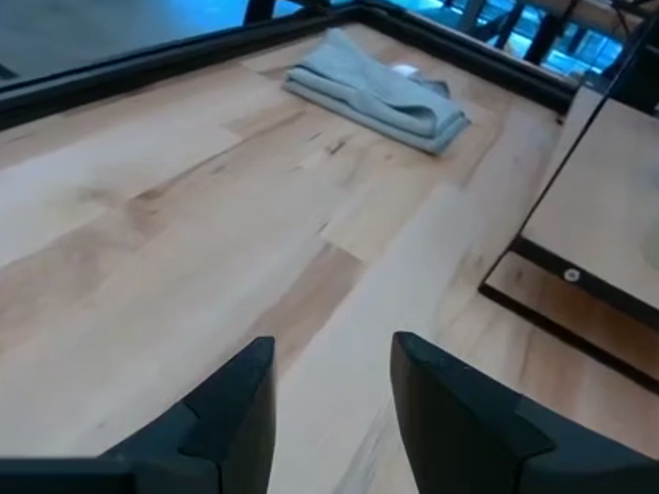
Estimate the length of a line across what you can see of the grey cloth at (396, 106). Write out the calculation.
Actual size ≈ 15.5 cm
Opposite edges: (307, 56), (451, 138)
Apparent size = sqrt((451 - 307)^2 + (138 - 56)^2) = 166 px
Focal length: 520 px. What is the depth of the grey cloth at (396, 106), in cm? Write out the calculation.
Depth = focal length * actual size / apparent size = 520 * 15.5 / 166 = 48.6 cm
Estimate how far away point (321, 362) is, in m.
0.24
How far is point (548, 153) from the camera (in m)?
0.53
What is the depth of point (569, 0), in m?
1.65
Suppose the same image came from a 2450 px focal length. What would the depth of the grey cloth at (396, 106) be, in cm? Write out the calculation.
Depth = focal length * actual size / apparent size = 2450 * 15.5 / 166 = 228.8 cm
